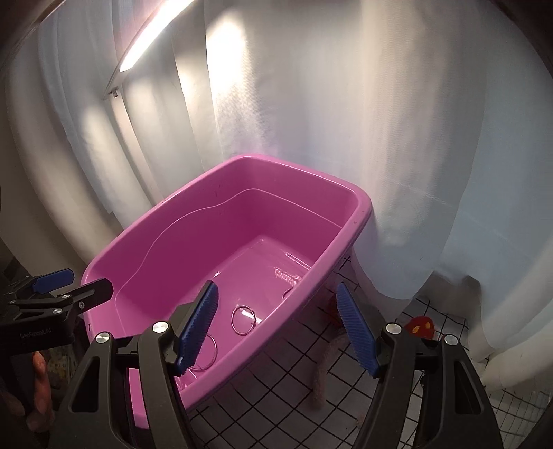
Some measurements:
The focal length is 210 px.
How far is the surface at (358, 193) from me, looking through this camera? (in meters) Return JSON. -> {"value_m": 0.236}
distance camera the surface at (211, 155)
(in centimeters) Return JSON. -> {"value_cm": 43.4}
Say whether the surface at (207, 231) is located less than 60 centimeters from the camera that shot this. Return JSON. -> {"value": true}
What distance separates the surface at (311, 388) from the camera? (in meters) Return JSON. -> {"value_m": 0.249}
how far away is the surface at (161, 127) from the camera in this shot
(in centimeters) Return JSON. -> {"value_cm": 38.1}
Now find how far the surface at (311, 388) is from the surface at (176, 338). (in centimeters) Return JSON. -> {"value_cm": 27.1}
